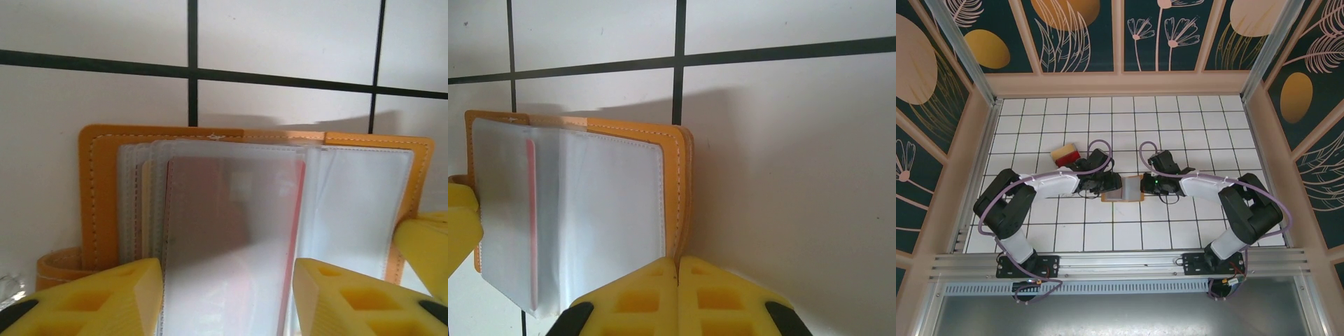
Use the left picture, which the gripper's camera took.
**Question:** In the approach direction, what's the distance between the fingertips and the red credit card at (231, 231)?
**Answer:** 10 mm.

